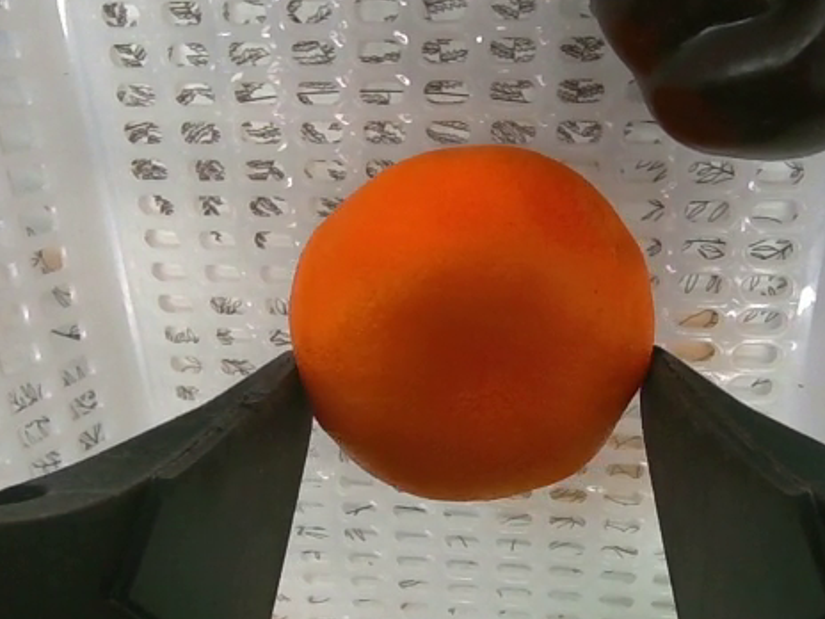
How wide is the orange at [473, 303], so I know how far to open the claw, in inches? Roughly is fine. 3 in
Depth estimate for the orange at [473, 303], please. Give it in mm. 120 mm
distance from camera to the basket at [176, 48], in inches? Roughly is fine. 7 in
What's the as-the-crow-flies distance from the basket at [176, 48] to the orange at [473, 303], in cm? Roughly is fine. 11 cm
